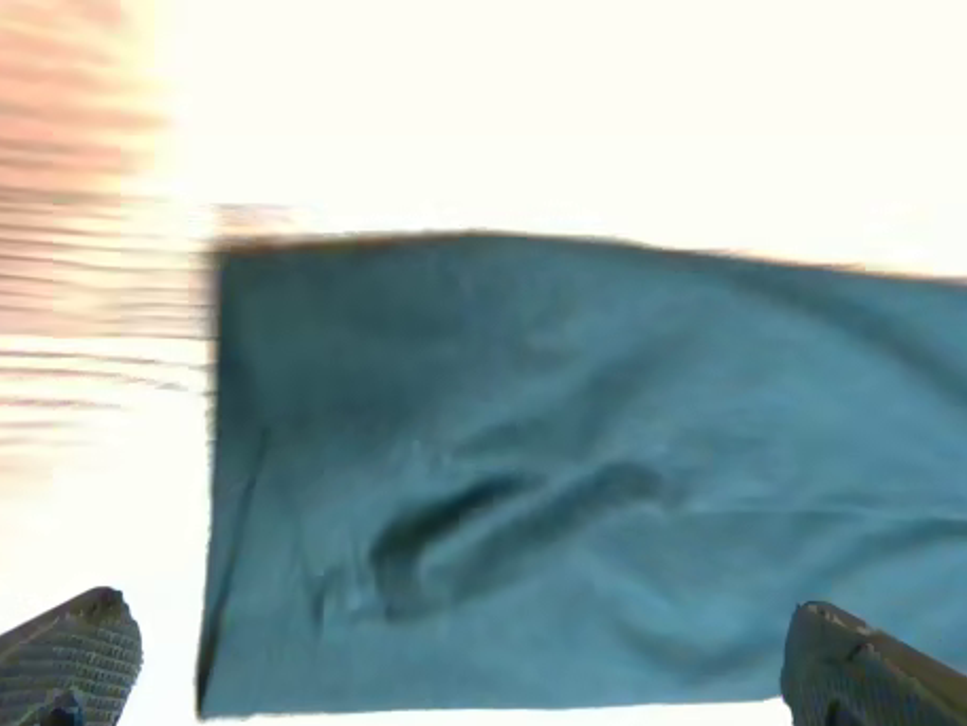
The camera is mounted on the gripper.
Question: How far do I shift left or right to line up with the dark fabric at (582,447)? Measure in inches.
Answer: right 1.7 inches

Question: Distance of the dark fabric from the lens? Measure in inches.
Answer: around 9.6 inches

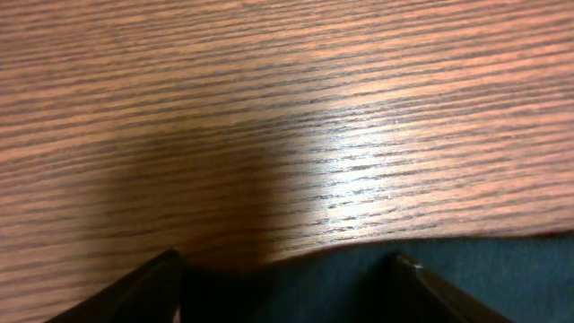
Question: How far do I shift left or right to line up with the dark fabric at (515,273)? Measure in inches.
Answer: right 3.1 inches

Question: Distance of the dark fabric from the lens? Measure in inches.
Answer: around 3.9 inches

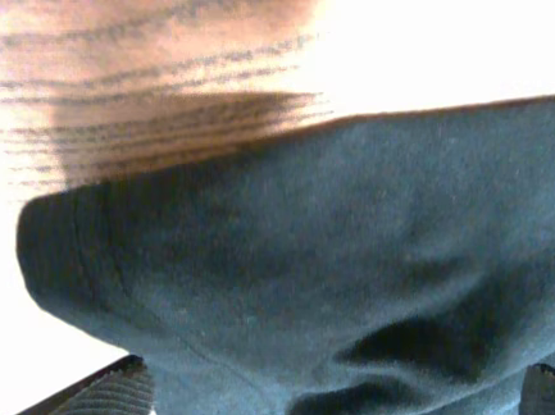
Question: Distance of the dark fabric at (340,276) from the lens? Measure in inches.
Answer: around 4.9 inches

